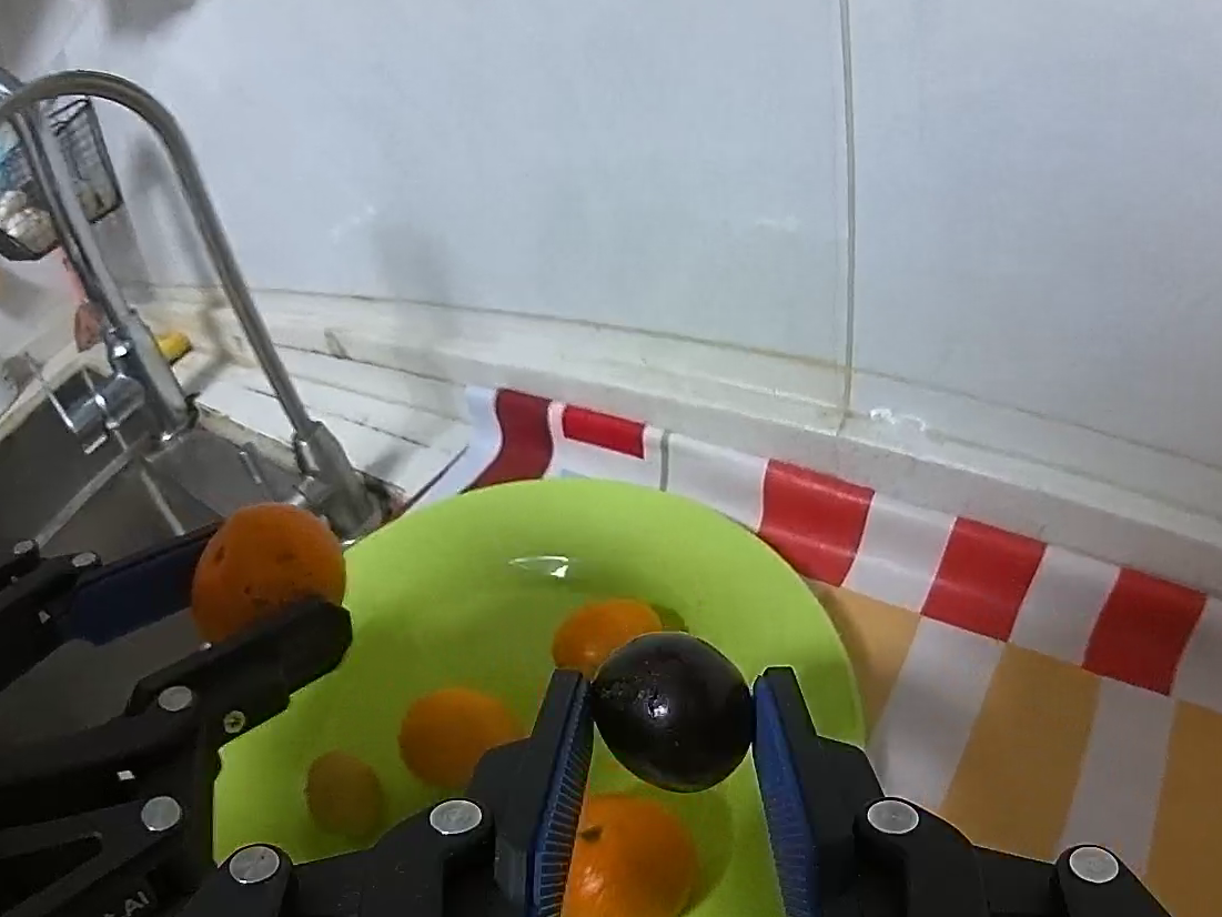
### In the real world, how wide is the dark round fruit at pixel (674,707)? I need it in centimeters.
I'd put it at 3.0 centimeters.

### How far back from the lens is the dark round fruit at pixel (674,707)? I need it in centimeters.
Somewhere near 11.2 centimeters.

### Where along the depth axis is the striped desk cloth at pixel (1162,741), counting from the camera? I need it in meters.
I'd estimate 0.175 meters.

